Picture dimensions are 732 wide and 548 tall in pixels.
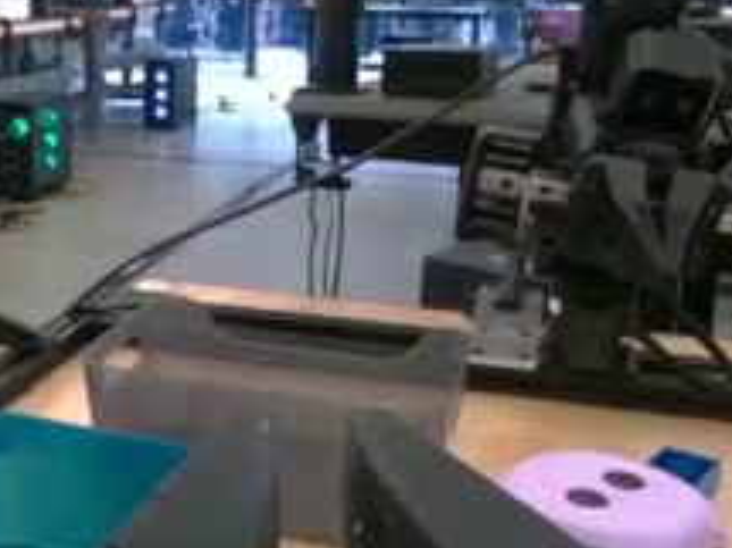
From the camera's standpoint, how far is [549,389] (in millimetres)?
774

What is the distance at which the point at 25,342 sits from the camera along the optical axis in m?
0.740

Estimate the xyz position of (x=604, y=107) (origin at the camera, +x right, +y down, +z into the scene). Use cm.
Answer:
(12.9, -9.3, 63.9)

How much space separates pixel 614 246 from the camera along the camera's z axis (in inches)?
23.13

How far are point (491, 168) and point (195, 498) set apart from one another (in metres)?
0.549

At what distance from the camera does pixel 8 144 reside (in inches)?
187.77

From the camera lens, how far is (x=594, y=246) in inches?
23.58

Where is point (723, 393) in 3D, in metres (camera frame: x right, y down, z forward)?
(0.228, 0.077, 0.761)

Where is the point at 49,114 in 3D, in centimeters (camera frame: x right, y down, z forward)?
(-145.8, -73.4, 490.5)

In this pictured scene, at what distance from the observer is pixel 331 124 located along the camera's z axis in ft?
3.980

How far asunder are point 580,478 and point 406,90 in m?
0.798

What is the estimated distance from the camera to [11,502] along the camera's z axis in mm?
524

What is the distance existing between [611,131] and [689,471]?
0.616 ft

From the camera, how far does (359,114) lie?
1190 mm

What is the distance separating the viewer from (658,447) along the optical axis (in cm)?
70.7

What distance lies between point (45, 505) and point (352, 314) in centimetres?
41.2

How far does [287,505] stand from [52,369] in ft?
0.833
